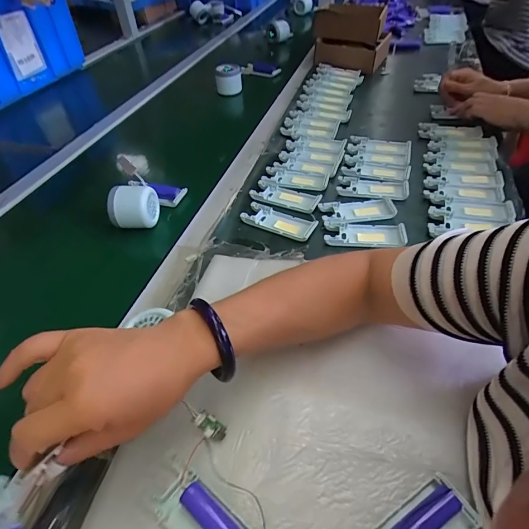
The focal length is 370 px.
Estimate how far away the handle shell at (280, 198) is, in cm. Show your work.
Opposite edges: (249, 191), (317, 205)
Actual size ≈ 10.5 cm
Size in pixels = √((317 − 249)² + (205 − 191)²) = 69 px
Depth = focal length × actual size / size in pixels = 370 × 10.5 / 69 = 56.3 cm
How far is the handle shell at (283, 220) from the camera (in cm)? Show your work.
Opposite edges: (242, 212), (312, 233)
Actual size ≈ 10.3 cm
Size in pixels = √((312 − 242)² + (233 − 212)²) = 73 px
Depth = focal length × actual size / size in pixels = 370 × 10.3 / 73 = 52.2 cm
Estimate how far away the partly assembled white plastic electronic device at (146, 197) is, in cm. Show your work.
Opposite edges: (117, 157), (186, 194)
Actual size ≈ 11.2 cm
Size in pixels = √((186 − 117)² + (194 − 157)²) = 78 px
Depth = focal length × actual size / size in pixels = 370 × 11.2 / 78 = 53.1 cm
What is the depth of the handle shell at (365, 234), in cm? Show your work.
Opposite edges: (323, 236), (407, 235)
Actual size ≈ 11.1 cm
Size in pixels = √((407 − 323)² + (236 − 235)²) = 84 px
Depth = focal length × actual size / size in pixels = 370 × 11.1 / 84 = 48.9 cm
